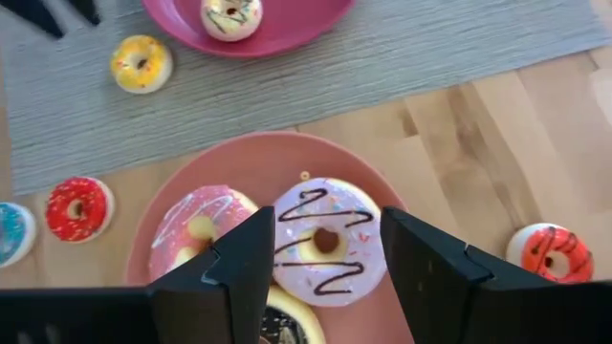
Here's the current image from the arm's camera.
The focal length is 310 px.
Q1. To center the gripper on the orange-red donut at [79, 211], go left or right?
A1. Left

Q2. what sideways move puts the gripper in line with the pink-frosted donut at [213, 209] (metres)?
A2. 0.068 metres left

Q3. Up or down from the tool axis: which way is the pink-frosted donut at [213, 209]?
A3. Down

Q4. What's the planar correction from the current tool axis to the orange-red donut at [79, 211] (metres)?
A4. 0.182 metres left / 0.055 metres down

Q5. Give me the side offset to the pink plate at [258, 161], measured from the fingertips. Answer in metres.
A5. 0.044 metres left

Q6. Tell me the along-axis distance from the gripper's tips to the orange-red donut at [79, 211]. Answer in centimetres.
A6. 11.3 centimetres

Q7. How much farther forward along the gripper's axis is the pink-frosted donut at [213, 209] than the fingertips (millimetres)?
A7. 82 millimetres

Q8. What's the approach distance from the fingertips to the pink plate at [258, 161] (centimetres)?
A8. 12.2 centimetres

